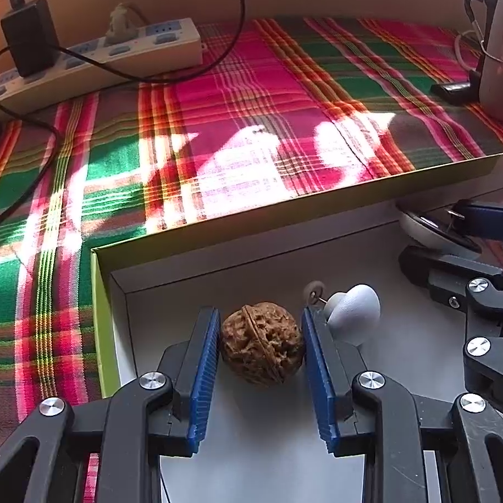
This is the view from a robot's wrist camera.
distance from camera to the white ball @ 355,313 in mm? A rough figure will do. Don't use digits.
One hundred twelve millimetres
Which sits closer to the camera, the box @ 264,497 or the plaid cloth @ 313,105, in this frame?
The box
Looking at this photo, what's the depth of the walnut @ 260,338 in mm? A rough figure will do. Don't use digits.
One hundred five millimetres
The walnut @ 260,338 — how wide is it in reality in mm? A rough figure will do. Don't use digits.
Twenty-seven millimetres
